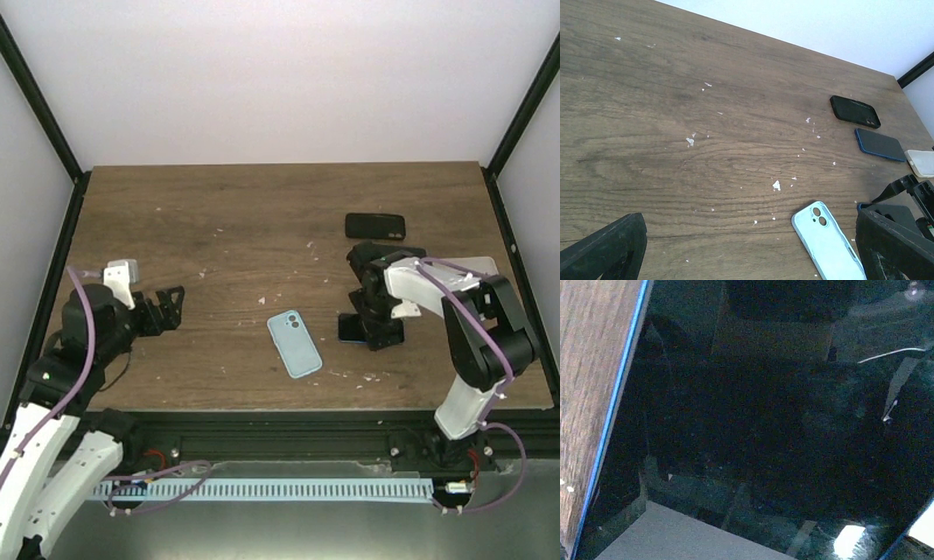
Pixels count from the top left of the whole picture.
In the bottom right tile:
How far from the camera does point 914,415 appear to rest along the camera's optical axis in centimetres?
7.6

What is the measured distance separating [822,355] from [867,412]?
0.63 inches

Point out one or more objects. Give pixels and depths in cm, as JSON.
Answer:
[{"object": "phone", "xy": [794, 397], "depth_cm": 7.6}]

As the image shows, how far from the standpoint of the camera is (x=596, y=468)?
8.4 cm

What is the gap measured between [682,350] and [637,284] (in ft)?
0.050

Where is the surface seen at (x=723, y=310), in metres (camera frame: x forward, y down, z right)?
(0.068, -0.021, -0.005)

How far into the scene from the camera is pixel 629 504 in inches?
3.41

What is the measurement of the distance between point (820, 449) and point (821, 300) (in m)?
0.032

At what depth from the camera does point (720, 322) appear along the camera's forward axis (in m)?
0.069

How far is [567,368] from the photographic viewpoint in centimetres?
7.3

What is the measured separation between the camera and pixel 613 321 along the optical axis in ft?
0.227

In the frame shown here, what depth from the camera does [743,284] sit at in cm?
6.6

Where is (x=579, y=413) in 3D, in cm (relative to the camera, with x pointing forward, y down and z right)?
(7.8, -0.2, -3.9)

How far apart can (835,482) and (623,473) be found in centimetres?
5.2

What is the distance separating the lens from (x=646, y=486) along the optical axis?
8.5 centimetres
